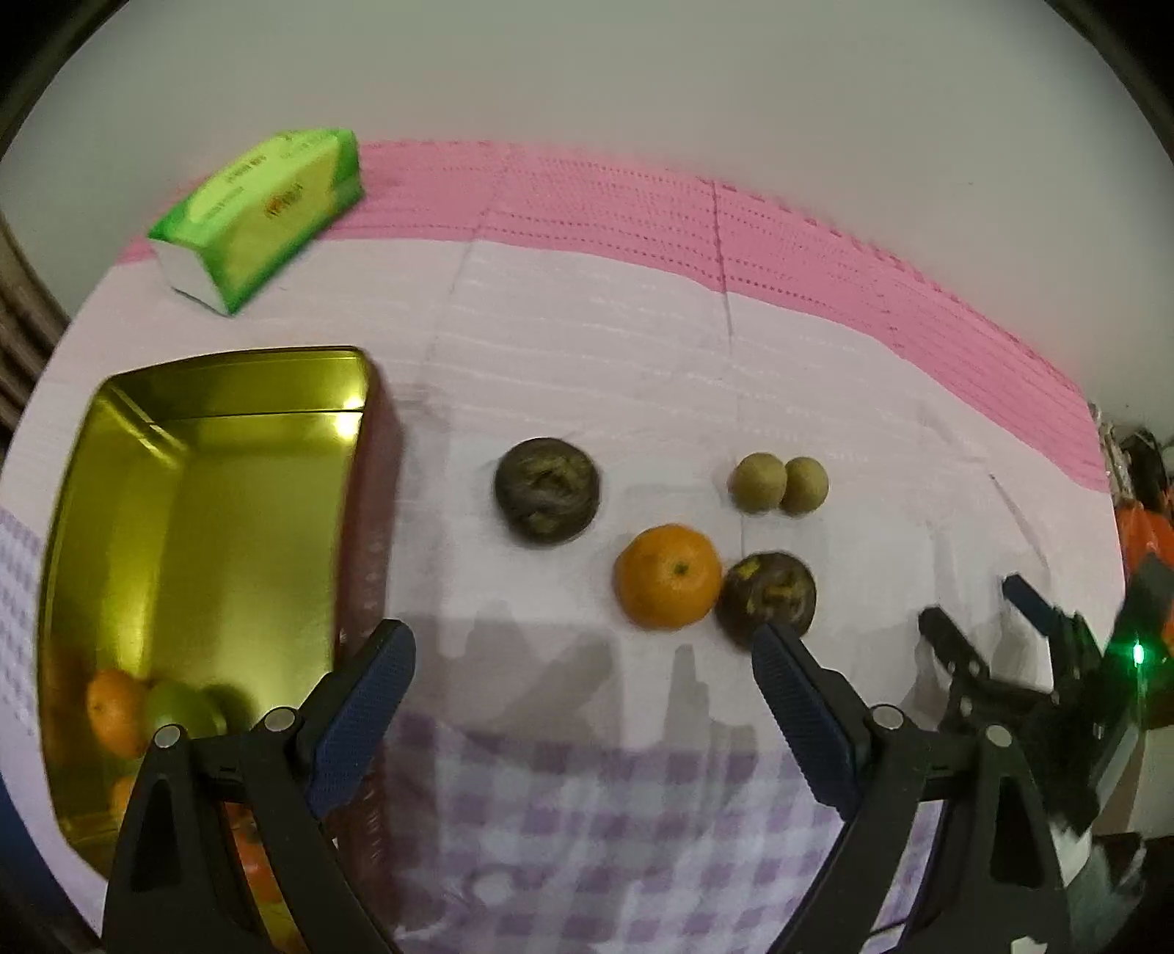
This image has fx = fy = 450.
Would a hand coming straight in from the right edge of the frame pass the green tissue pack's horizontal position before reaching the green fruit at column 760, row 478's? Format: JSON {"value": "no"}
Reading the photo row by row from the top, which of the green tissue pack or the dark wrinkly fruit at column 544, row 481 would you reach first? Format: JSON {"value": "the green tissue pack"}
If the image were rotated 180 degrees in its own plane, which side of the green tissue pack would the dark wrinkly fruit at column 544, row 481 be on, left or right? Format: JSON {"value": "left"}
Supposing the image were spun a quarter turn twice, would the dark wrinkly fruit at column 544, row 481 lie to the left or right of the green fruit at column 760, row 478? Format: JSON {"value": "right"}
